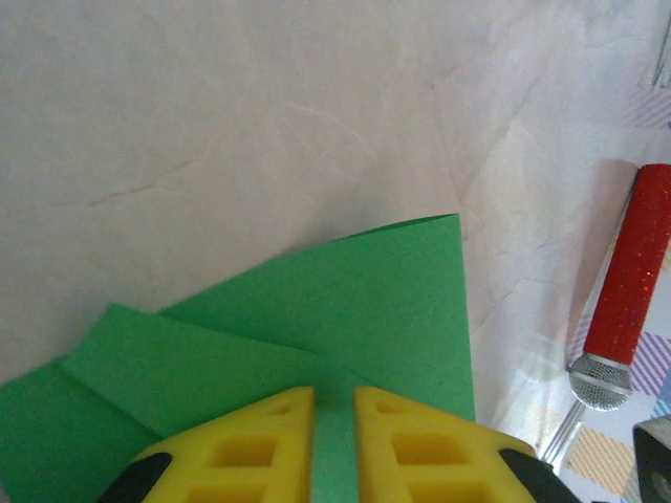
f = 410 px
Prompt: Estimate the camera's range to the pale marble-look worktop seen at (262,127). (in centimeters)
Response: 7.2 centimeters

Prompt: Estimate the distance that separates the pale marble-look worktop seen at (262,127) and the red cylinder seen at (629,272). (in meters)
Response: 0.417 meters

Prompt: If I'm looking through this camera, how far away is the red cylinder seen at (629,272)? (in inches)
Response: 14.7 inches

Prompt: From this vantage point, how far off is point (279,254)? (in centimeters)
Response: 8.3 centimeters

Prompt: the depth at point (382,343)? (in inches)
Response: 3.9 inches

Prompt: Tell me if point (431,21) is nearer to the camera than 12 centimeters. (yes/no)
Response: yes

